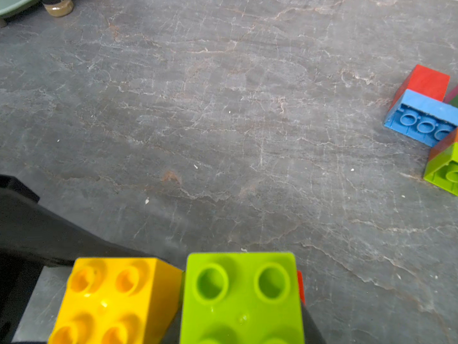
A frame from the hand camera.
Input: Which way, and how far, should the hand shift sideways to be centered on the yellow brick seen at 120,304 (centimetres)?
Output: 4.2 centimetres left.
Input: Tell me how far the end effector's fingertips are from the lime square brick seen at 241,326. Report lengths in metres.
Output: 0.044 metres.
